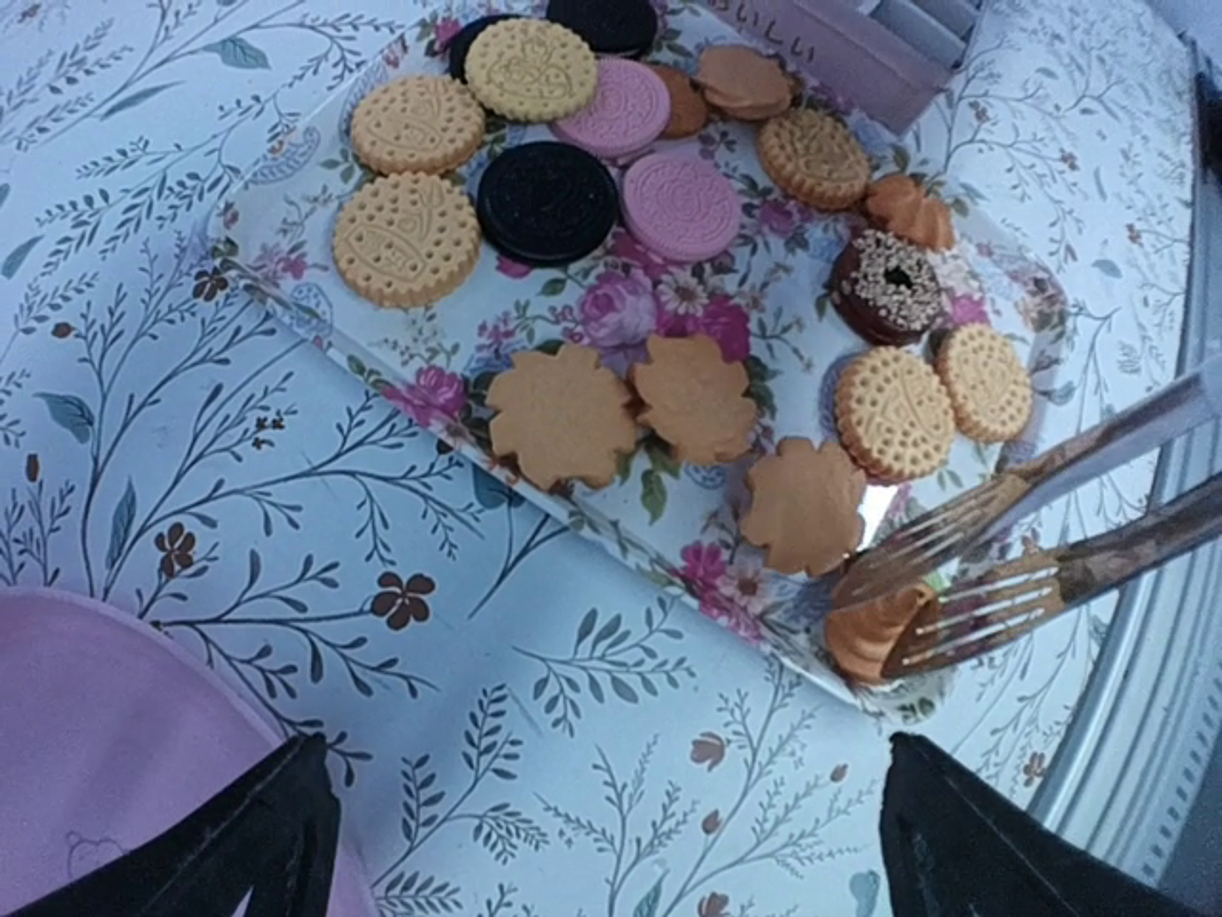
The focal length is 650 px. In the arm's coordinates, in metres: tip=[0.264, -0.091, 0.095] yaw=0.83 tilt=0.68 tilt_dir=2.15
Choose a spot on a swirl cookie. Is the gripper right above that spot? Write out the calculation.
Swirl cookie: pixel (405, 247)
Spot straight below the gripper: (548, 692)
Gap right in the picture ≈ -0.048 m
Gap up in the picture ≈ 0.132 m
Picture right, in the arm's axes = (cos(yaw), sin(yaw)) = (cos(0.83), sin(0.83)) = (0.675, 0.738)
Picture up, in the arm's axes = (-sin(yaw), cos(yaw)) = (-0.738, 0.675)
Move = gap right × picture right + gap up × picture up = -0.048 × (0.675, 0.738) + 0.132 × (-0.738, 0.675) = (-0.130, 0.054) m
Target = tip + move = (0.264, -0.091) + (-0.130, 0.054) = (0.134, -0.037) m
Length of the move = √((-0.130)² + 0.054²) = 0.141 m
Lined up (within 0.02 m)? 0.141 ≥ 0.02, so no
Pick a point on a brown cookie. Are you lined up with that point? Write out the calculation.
Brown cookie: pixel (808, 488)
Spot straight below the gripper: (548, 692)
Gap right in the picture ≈ 0.078 m
Gap up in the picture ≈ 0.060 m
Picture right, in the arm's axes = (cos(yaw), sin(yaw)) = (cos(0.83), sin(0.83)) = (0.675, 0.738)
Picture up, in the arm's axes = (-sin(yaw), cos(yaw)) = (-0.738, 0.675)
Move = gap right × picture right + gap up × picture up = 0.078 × (0.675, 0.738) + 0.060 × (-0.738, 0.675) = (0.008, 0.098) m
Target = tip + move = (0.264, -0.091) + (0.008, 0.098) = (0.272, 0.007) m
Length of the move = √(0.008² + 0.098²) = 0.098 m
Lined up (within 0.02 m)? 0.098 ≥ 0.02, so no
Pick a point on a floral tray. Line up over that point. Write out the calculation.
Floral tray: pixel (669, 516)
Spot straight below the gripper: (548, 692)
Gap right in the picture ≈ 0.036 m
Gap up in the picture ≈ 0.052 m
Picture right, in the arm's axes = (cos(yaw), sin(yaw)) = (cos(0.83), sin(0.83)) = (0.675, 0.738)
Picture up, in the arm's axes = (-sin(yaw), cos(yaw)) = (-0.738, 0.675)
Move = gap right × picture right + gap up × picture up = 0.036 × (0.675, 0.738) + 0.052 × (-0.738, 0.675) = (-0.014, 0.062) m
Target = tip + move = (0.264, -0.091) + (-0.014, 0.062) = (0.250, -0.029) m
Length of the move = √((-0.014)² + 0.062²) = 0.064 m
Already lined up (within 0.02 m)? 0.064 ≥ 0.02, so no
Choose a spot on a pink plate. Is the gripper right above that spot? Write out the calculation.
Pink plate: pixel (121, 730)
Spot straight below the gripper: (548, 692)
Gap right in the picture ≈ -0.135 m
Gap up in the picture ≈ -0.021 m
Picture right, in the arm's axes = (cos(yaw), sin(yaw)) = (cos(0.83), sin(0.83)) = (0.675, 0.738)
Picture up, in the arm's axes = (-sin(yaw), cos(yaw)) = (-0.738, 0.675)
Move = gap right × picture right + gap up × picture up = -0.135 × (0.675, 0.738) + (-0.021) × (-0.738, 0.675) = (-0.076, -0.114) m
Target = tip + move = (0.264, -0.091) + (-0.076, -0.114) = (0.188, -0.205) m
Length of the move = √((-0.076)² + (-0.114)²) = 0.137 m
Lined up (within 0.02 m)? 0.137 ≥ 0.02, so no
